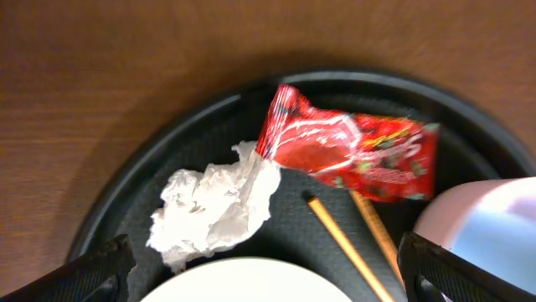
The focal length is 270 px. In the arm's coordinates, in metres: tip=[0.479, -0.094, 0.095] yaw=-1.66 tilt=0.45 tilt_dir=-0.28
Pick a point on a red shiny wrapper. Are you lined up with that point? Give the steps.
Red shiny wrapper: at (367, 153)
Where the gripper would land: (257, 205)
Error right in the picture ≈ 0.073 m
Error up in the picture ≈ 0.032 m
Picture right, in the arm's axes = (cos(yaw), sin(yaw)) = (cos(-1.66), sin(-1.66)) = (-0.089, -0.996)
Picture up, in the arm's axes = (-sin(yaw), cos(yaw)) = (0.996, -0.089)
Move = error right × picture right + error up × picture up = 0.073 × (-0.089, -0.996) + 0.032 × (0.996, -0.089) = (0.025, -0.076) m
Target = tip + move = (0.479, -0.094) + (0.025, -0.076) = (0.504, -0.170) m
Distance to move = √(0.025² + (-0.076)²) = 0.080 m
Lined up (within 0.02 m)? 0.080 ≥ 0.02, so no
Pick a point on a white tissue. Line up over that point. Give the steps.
White tissue: at (213, 214)
Where the gripper would land: (257, 205)
Error right in the picture ≈ -0.027 m
Error up in the picture ≈ -0.007 m
Picture right, in the arm's axes = (cos(yaw), sin(yaw)) = (cos(-1.66), sin(-1.66)) = (-0.089, -0.996)
Picture up, in the arm's axes = (-sin(yaw), cos(yaw)) = (0.996, -0.089)
Move = error right × picture right + error up × picture up = -0.027 × (-0.089, -0.996) + (-0.007) × (0.996, -0.089) = (-0.005, 0.028) m
Target = tip + move = (0.479, -0.094) + (-0.005, 0.028) = (0.474, -0.066) m
Distance to move = √((-0.005)² + 0.028²) = 0.028 m
Already lined up (within 0.02 m)? 0.028 ≥ 0.02, so no
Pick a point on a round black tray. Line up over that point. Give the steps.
Round black tray: at (481, 154)
Where the gripper would land: (257, 205)
Error right in the picture ≈ 0.169 m
Error up in the picture ≈ 0.031 m
Picture right, in the arm's axes = (cos(yaw), sin(yaw)) = (cos(-1.66), sin(-1.66)) = (-0.089, -0.996)
Picture up, in the arm's axes = (-sin(yaw), cos(yaw)) = (0.996, -0.089)
Move = error right × picture right + error up × picture up = 0.169 × (-0.089, -0.996) + 0.031 × (0.996, -0.089) = (0.016, -0.171) m
Target = tip + move = (0.479, -0.094) + (0.016, -0.171) = (0.495, -0.265) m
Distance to move = √(0.016² + (-0.171)²) = 0.172 m
Already lined up (within 0.02 m)? 0.172 ≥ 0.02, so no
